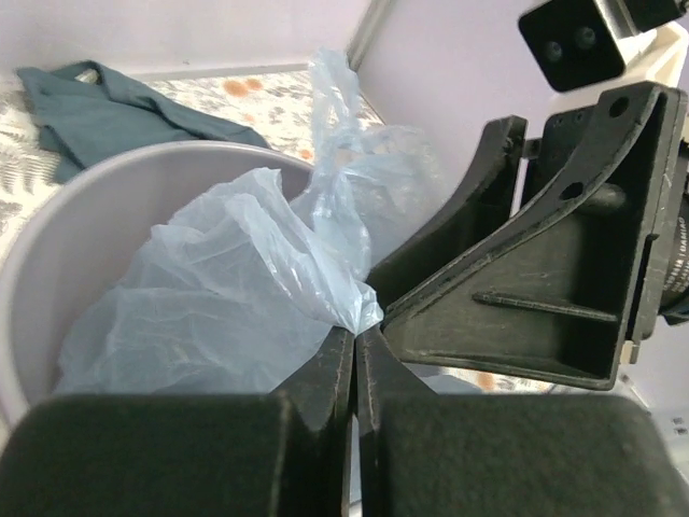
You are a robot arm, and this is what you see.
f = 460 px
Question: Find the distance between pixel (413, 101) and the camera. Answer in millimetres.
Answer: approx. 909 millimetres

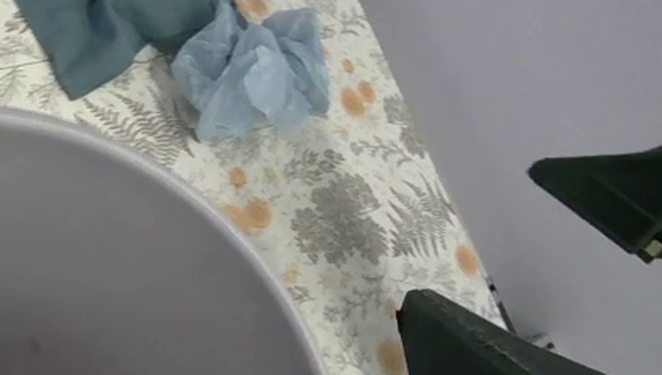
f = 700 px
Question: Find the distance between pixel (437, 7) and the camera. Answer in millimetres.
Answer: approx. 969 millimetres

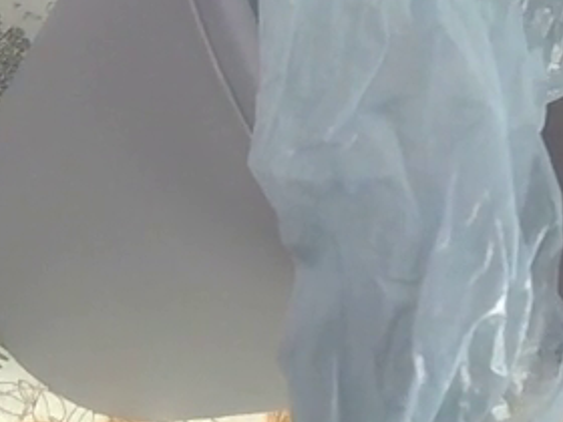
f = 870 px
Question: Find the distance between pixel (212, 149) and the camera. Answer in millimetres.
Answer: approx. 228 millimetres

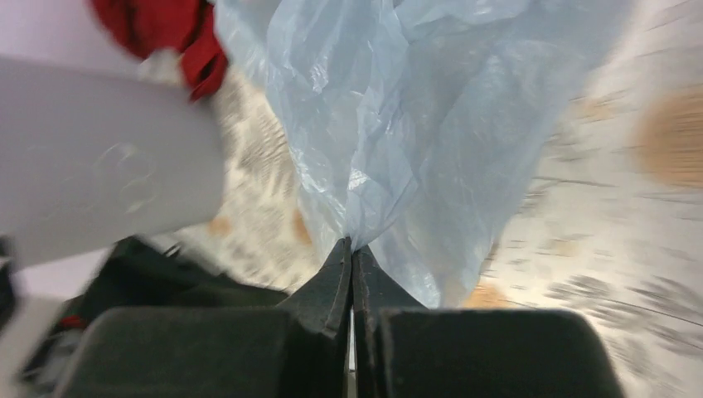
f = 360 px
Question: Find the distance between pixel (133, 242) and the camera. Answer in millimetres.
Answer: approx. 239 millimetres

